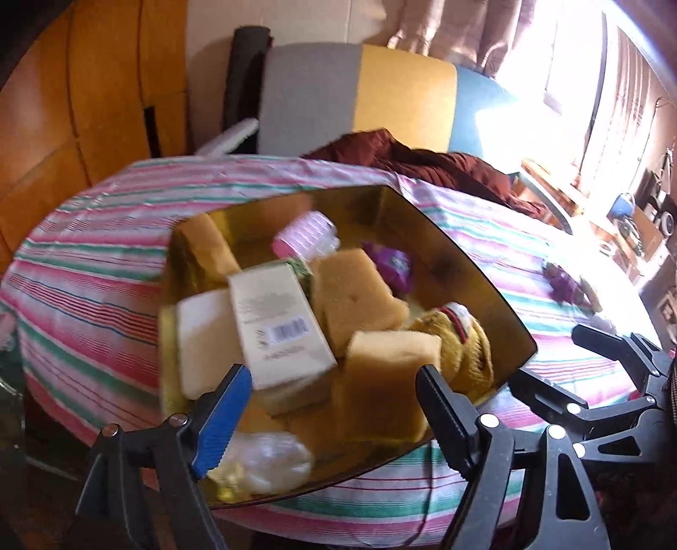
Q: Estimate the camera's range to the pink roller at (303, 235).
1) 16.2 cm 2) 73.0 cm 3) 26.7 cm 4) 44.2 cm
A: 3
Q: Estimate the camera's range to the white carton at (282, 326).
1) 16.3 cm 2) 23.5 cm
A: 1
Q: Estimate the camera's range to pixel (243, 237).
1) 30.0 cm 2) 9.9 cm 3) 52.2 cm 4) 17.2 cm
A: 1
Q: Estimate the camera's range to pixel (482, 197).
1) 52.9 cm 2) 26.7 cm 3) 105.0 cm
A: 1
Q: Estimate the camera's range to the sponge at (387, 381).
1) 26.7 cm 2) 105.9 cm 3) 53.1 cm 4) 13.4 cm
A: 4
